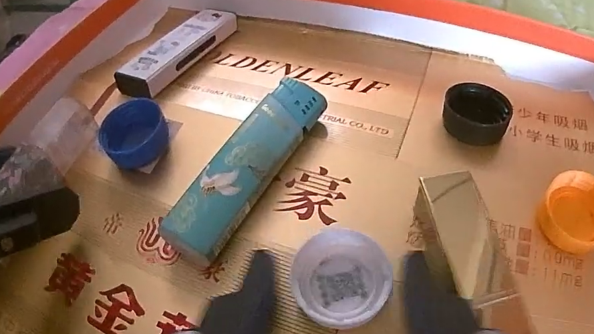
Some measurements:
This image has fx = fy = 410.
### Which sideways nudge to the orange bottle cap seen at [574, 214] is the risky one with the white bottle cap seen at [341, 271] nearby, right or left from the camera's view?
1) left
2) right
1

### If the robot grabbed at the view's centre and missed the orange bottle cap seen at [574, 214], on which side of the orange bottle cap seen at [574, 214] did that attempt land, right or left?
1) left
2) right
1

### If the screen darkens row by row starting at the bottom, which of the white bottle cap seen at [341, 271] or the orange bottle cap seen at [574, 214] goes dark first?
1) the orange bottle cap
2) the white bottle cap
2

